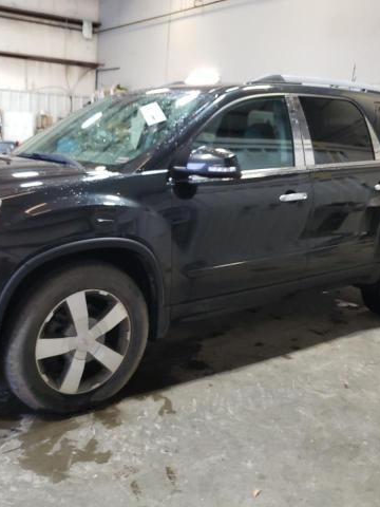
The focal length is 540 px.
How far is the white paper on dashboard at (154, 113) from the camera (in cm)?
269.1
